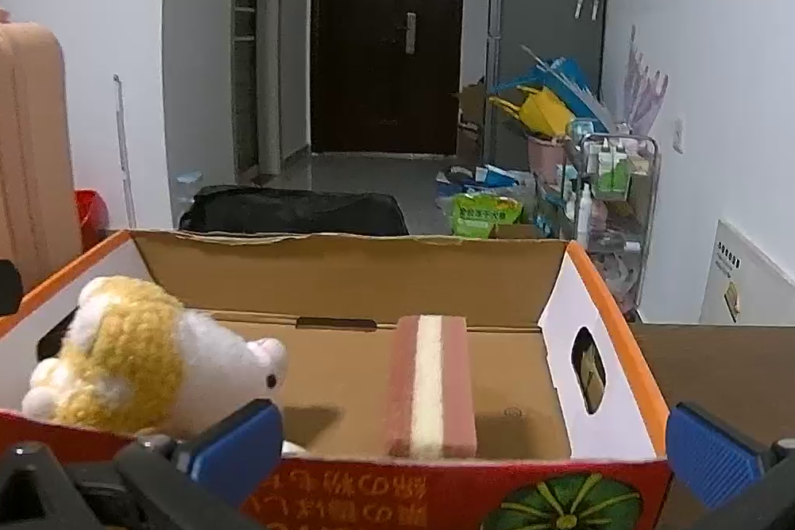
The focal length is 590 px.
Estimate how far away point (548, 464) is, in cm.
18.8
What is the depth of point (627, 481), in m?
0.191
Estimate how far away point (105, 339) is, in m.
0.212
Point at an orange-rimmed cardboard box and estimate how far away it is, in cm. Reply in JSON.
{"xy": [569, 473], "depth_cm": 18.8}
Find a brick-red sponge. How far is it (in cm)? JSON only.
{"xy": [428, 390], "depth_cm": 22.2}
